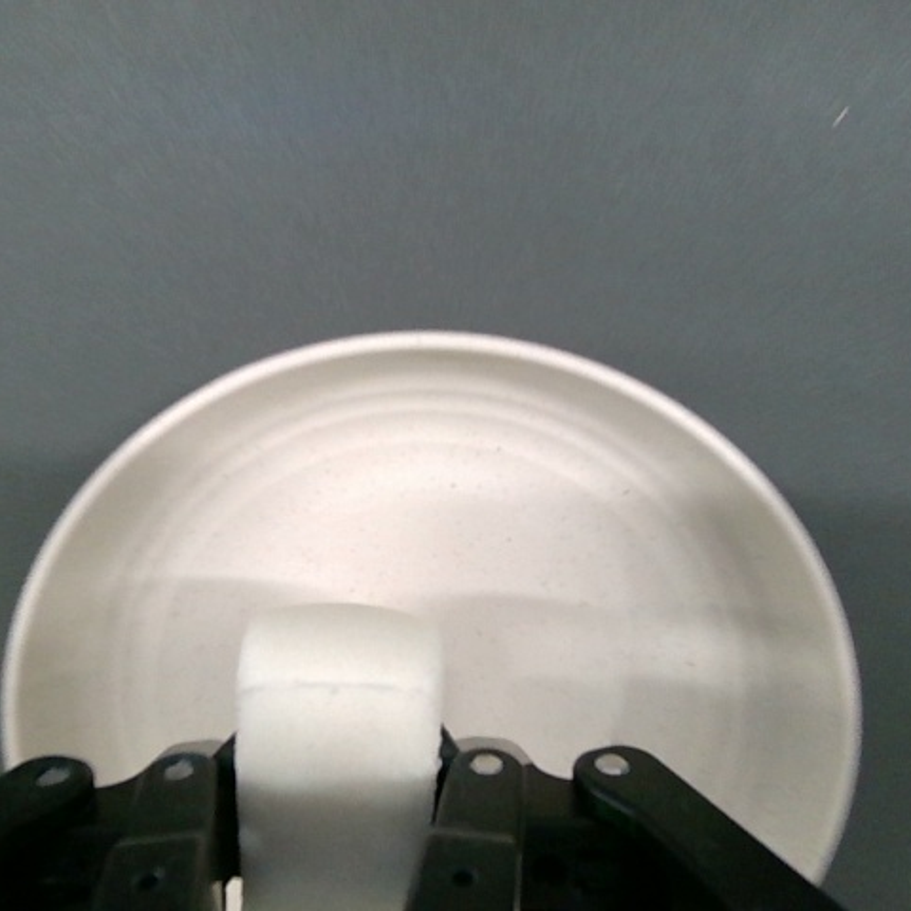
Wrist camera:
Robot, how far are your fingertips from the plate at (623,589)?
Roughly 7.8cm.
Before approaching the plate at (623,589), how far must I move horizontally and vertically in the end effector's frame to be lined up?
Right by 6.8cm, up by 2.8cm.
